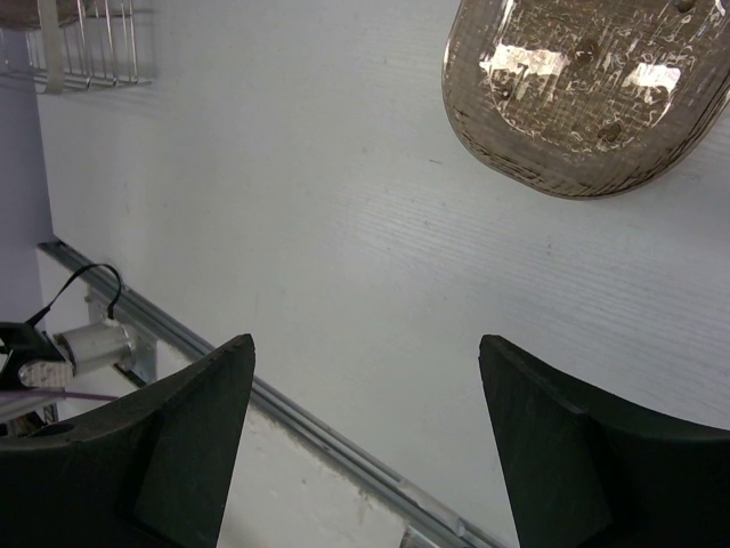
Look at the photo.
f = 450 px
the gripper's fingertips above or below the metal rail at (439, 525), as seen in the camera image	above
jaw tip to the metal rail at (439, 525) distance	31 centimetres
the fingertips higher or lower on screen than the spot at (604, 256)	lower
